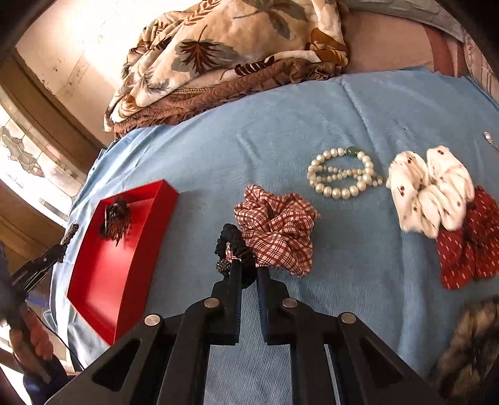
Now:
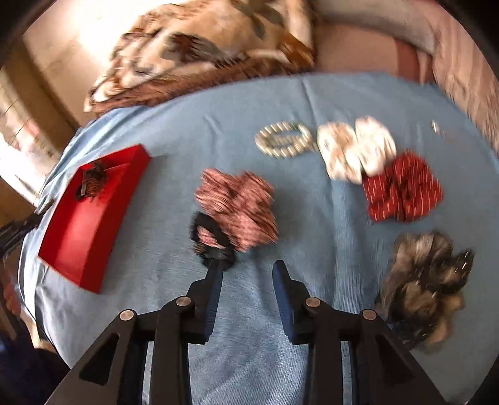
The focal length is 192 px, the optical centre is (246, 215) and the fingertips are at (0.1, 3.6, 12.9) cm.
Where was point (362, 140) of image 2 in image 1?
[437, 179]
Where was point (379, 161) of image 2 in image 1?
[459, 214]
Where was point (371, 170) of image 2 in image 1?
[449, 224]
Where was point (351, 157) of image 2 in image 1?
[428, 205]
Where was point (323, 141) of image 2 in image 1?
[398, 185]
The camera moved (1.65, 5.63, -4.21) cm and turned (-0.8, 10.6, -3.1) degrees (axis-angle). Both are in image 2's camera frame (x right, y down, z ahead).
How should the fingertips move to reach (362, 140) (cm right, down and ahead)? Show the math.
In image 1: (437, 179)
Lens distortion: too large to triangulate
Estimated depth ≈ 15.4 cm
Right of the camera ≈ 11.5 cm
Down from the camera ≈ -7.4 cm
From the fingertips = (right, down, depth) − fingertips = (11.5, -7.4, 15.4) − (0.1, 3.6, 12.9) = (11.4, -11.0, 2.5) cm
Would closing now pinch that exact spot? no
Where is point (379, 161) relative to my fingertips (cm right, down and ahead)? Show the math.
In image 1: (459, 214)
Lens distortion: too large to triangulate
Estimated depth ≈ 14.1 cm
Right of the camera ≈ 12.3 cm
Down from the camera ≈ -4.9 cm
From the fingertips = (right, down, depth) − fingertips = (12.3, -4.9, 14.1) − (0.1, 3.6, 12.9) = (12.2, -8.5, 1.2) cm
Would closing now pinch that exact spot? no
